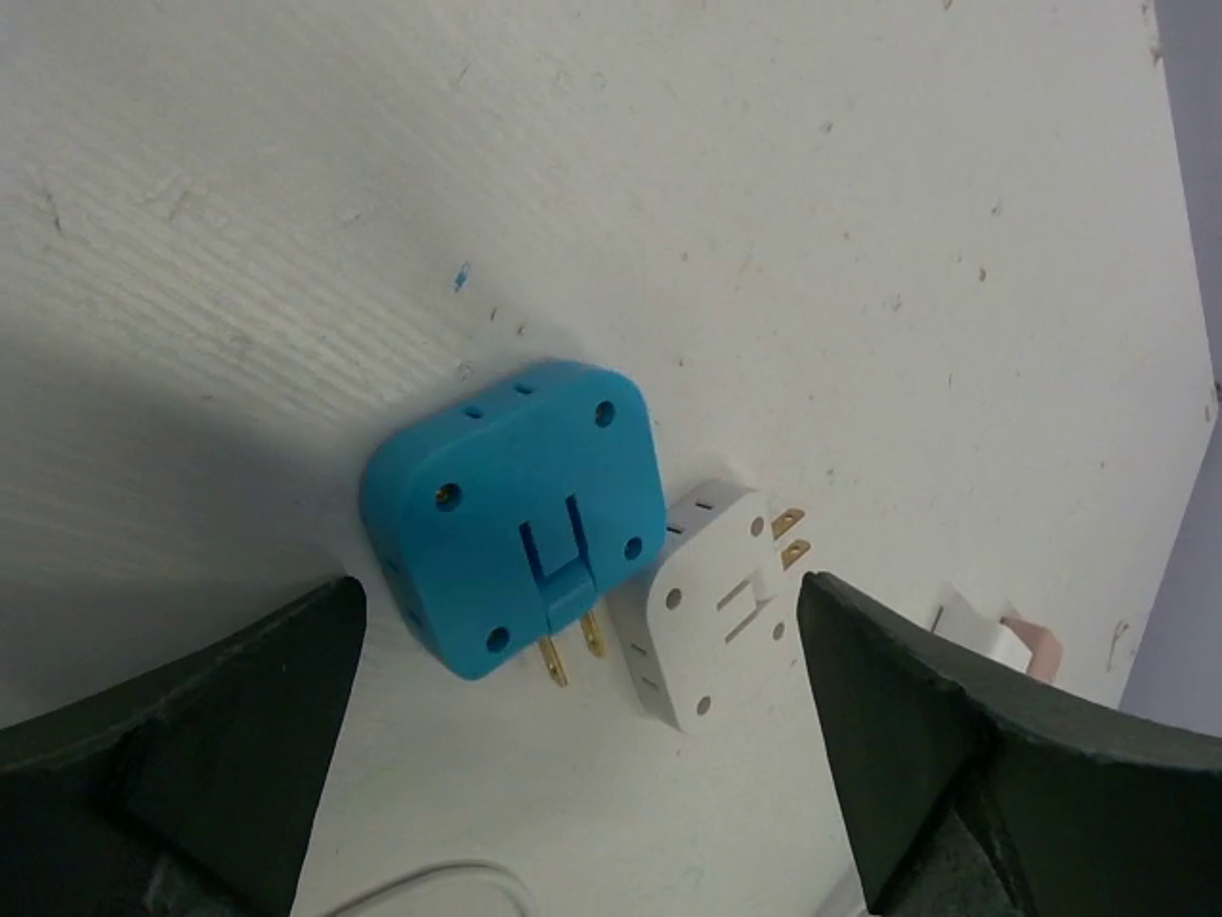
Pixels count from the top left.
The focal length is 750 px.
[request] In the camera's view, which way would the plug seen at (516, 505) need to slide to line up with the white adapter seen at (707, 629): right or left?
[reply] right
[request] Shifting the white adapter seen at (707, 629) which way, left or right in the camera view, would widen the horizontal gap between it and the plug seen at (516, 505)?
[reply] right
